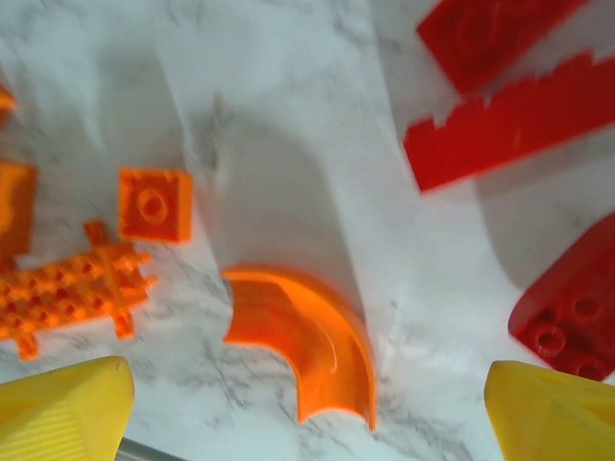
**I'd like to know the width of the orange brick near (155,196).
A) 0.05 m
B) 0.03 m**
B

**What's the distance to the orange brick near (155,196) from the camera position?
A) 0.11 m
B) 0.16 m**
B

